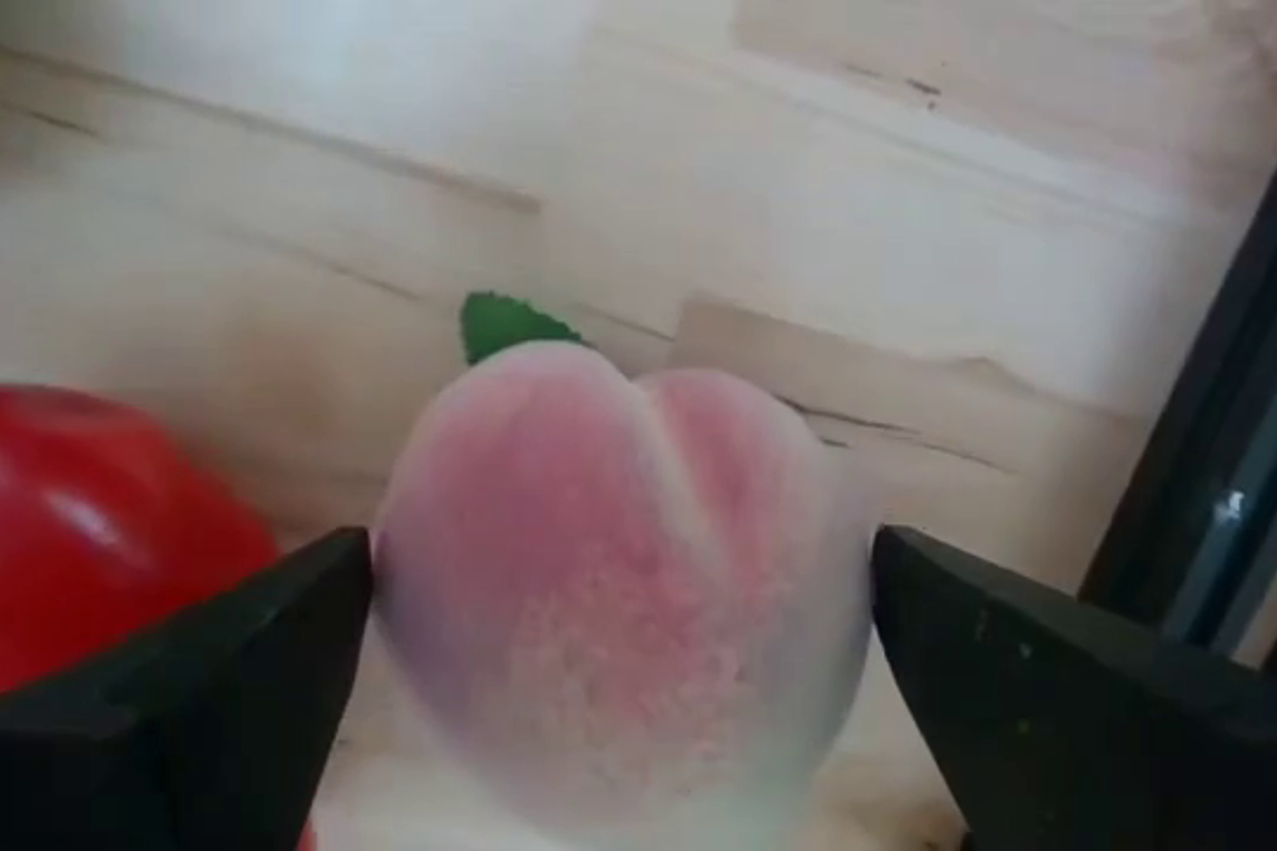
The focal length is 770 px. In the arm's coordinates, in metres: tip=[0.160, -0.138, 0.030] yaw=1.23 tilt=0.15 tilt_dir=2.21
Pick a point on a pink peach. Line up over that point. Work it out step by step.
Pink peach: pixel (613, 568)
Where the gripper would land: (619, 559)
Error right in the picture ≈ -0.002 m
Error up in the picture ≈ 0.002 m
Picture right, in the arm's axes = (cos(yaw), sin(yaw)) = (cos(1.23), sin(1.23)) = (0.334, 0.942)
Picture up, in the arm's axes = (-sin(yaw), cos(yaw)) = (-0.942, 0.334)
Move = error right × picture right + error up × picture up = -0.002 × (0.334, 0.942) + 0.002 × (-0.942, 0.334) = (-0.003, -0.001) m
Target = tip + move = (0.160, -0.138) + (-0.003, -0.001) = (0.157, -0.139) m
Distance to move = √((-0.003)² + (-0.001)²) = 0.003 m
Lined up already (within 0.02 m)? 0.003 < 0.02, so yes
